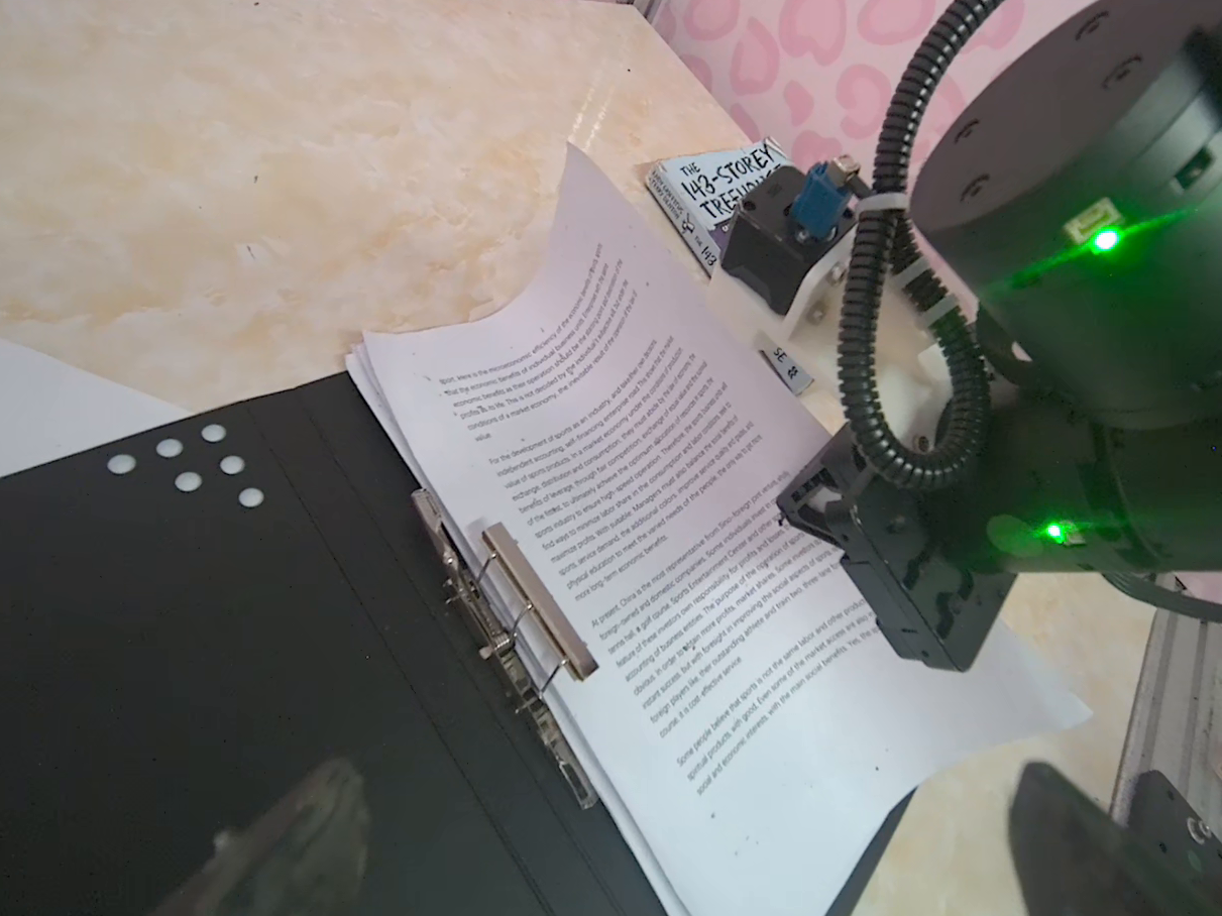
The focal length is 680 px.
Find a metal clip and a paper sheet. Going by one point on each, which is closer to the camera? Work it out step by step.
Metal clip: at (466, 597), depth ≈ 27.9 cm
Paper sheet: at (587, 417), depth ≈ 36.0 cm
Depths: 27.9 < 36.0
Answer: metal clip
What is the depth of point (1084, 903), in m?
0.077
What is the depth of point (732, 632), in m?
0.335
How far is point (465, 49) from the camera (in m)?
0.496
